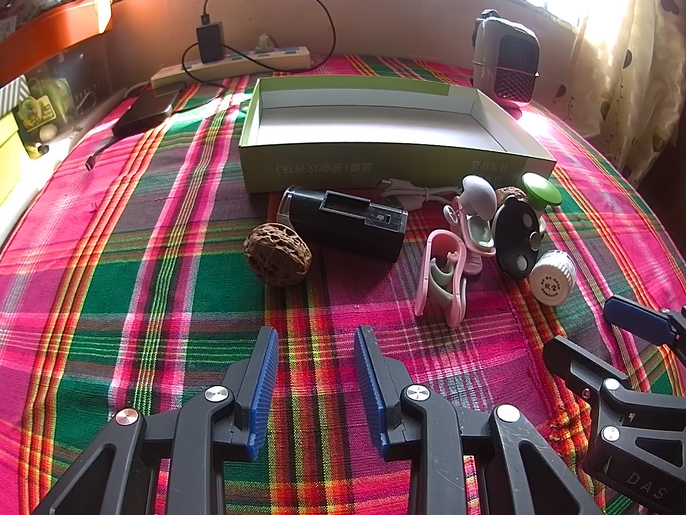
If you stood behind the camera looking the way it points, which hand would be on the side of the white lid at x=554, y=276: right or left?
right
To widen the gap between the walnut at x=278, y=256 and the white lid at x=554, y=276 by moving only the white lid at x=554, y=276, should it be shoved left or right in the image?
right
